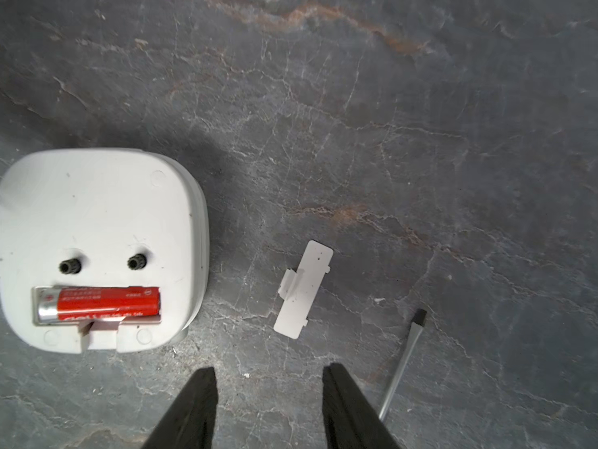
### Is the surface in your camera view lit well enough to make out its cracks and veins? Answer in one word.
Yes

### Please estimate the fingertips' distance from the alarm at [89, 210].
108 millimeters

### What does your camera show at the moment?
A white device with a red battery in its open compartment sits on a dark stone-look surface, with a small white cover and a thin grey tool with a black tip nearby, and two dark gripper fingers at the bottom edge.

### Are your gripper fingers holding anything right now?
No, the gripper fingers are open with nothing between them.

